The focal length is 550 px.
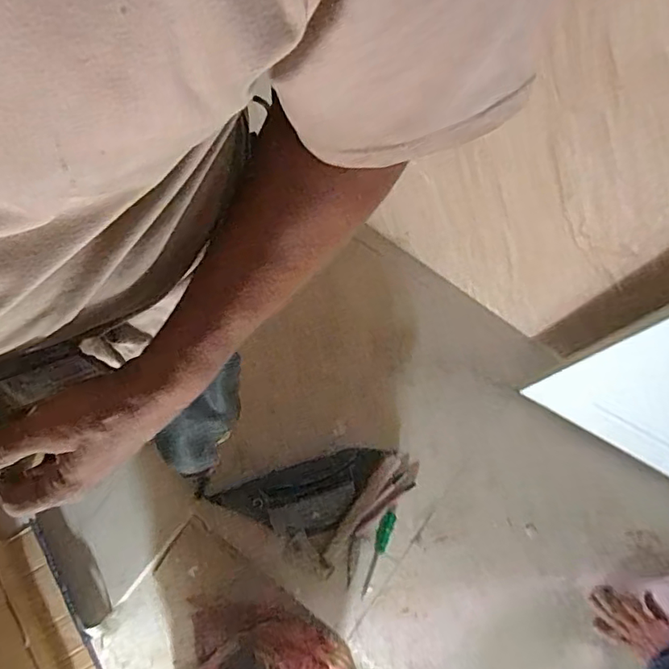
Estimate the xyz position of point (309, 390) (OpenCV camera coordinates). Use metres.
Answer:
(-0.070, 0.135, 1.314)

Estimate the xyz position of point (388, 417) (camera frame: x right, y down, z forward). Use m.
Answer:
(0.116, 0.195, 1.316)

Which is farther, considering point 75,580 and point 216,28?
point 75,580

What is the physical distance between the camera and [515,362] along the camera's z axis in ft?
4.702

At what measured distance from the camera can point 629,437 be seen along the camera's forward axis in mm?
1285

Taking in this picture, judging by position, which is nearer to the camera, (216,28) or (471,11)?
(216,28)

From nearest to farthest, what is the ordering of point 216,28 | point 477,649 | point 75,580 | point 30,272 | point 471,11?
point 216,28 < point 471,11 < point 30,272 < point 75,580 < point 477,649

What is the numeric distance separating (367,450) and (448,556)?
289 millimetres

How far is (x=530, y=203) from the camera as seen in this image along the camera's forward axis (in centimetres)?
112.0

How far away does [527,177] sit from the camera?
1082 mm

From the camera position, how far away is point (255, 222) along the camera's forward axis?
0.342m

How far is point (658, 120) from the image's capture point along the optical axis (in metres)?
0.864

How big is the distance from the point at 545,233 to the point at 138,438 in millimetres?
1002

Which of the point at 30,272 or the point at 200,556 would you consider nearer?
the point at 30,272

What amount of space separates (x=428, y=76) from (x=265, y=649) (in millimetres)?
1254

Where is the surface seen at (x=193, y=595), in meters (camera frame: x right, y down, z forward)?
(-0.332, 0.608, 1.227)

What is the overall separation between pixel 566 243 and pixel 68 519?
1160 mm

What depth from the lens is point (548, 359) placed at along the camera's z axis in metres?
1.393

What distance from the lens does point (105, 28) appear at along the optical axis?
0.501 ft

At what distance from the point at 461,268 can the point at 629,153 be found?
0.487 metres

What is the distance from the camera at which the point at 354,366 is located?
1348 millimetres

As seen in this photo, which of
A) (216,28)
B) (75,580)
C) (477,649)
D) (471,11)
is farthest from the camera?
(477,649)

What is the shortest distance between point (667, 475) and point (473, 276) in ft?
2.009
